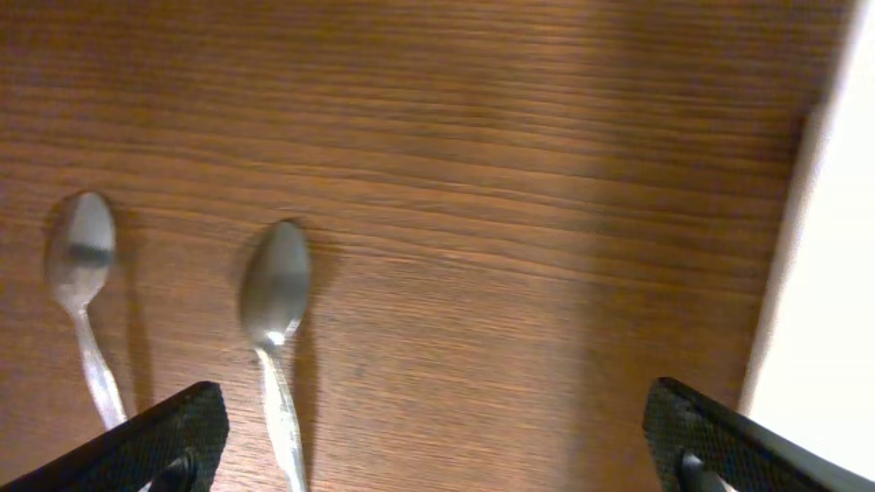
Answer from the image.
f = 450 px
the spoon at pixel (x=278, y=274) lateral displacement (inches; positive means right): -2
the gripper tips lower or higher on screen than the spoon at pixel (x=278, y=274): lower
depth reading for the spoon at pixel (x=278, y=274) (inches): 6
